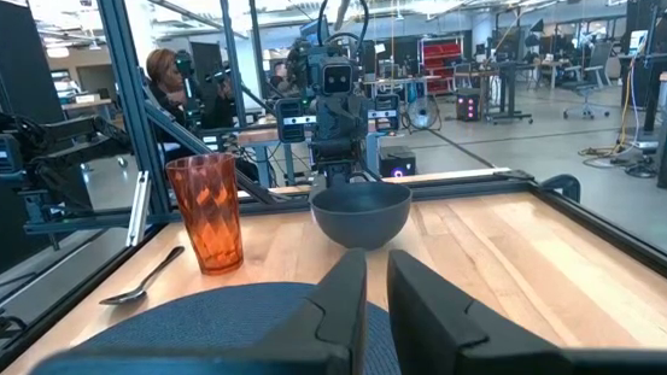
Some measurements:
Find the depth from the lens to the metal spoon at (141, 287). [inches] 20.4
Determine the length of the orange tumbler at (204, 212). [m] 0.169
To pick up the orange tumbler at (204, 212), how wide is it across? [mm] 74
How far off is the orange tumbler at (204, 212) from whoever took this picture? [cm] 52.8
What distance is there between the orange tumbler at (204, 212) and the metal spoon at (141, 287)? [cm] 12.8
